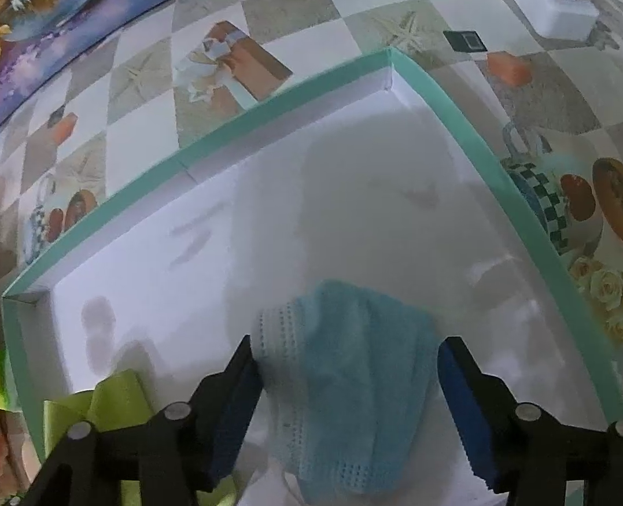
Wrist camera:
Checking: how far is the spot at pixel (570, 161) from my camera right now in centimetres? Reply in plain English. That's 15.0 cm.
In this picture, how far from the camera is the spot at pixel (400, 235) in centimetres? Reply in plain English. Roughly 15.7 cm.
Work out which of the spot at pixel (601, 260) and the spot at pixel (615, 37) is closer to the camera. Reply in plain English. The closer one is the spot at pixel (601, 260).
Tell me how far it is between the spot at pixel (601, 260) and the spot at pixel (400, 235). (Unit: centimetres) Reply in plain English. They're about 10.8 cm apart.
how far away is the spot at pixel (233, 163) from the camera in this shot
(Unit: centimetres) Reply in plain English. Estimated at 18.4 cm.
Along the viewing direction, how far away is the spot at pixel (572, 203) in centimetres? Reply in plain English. 14.6 cm from the camera.
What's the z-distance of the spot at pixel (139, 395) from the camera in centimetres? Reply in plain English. 15.8 cm.
